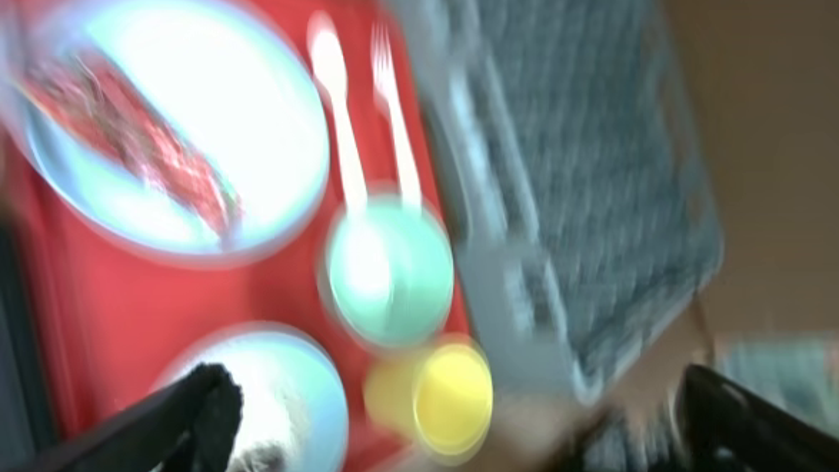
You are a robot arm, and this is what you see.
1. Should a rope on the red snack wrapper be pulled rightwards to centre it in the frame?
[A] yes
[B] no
[A] yes
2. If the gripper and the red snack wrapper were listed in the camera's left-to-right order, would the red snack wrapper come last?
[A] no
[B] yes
[A] no
